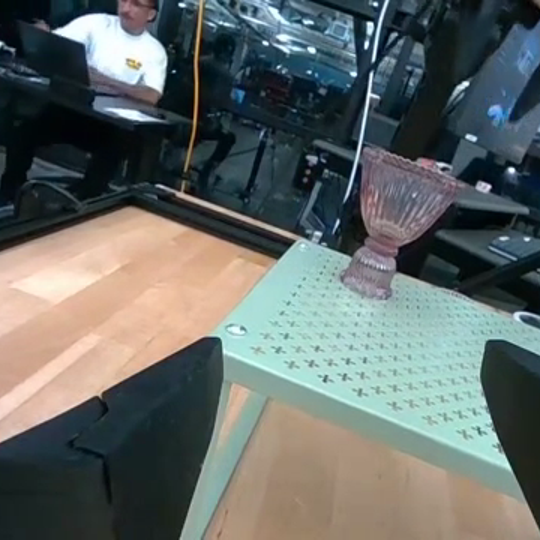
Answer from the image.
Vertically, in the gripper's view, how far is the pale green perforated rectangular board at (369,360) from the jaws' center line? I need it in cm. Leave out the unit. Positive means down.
6.6
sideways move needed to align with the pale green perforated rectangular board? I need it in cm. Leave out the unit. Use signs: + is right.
2.1
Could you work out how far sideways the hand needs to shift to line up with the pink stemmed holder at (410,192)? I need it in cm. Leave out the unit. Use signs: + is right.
5.2
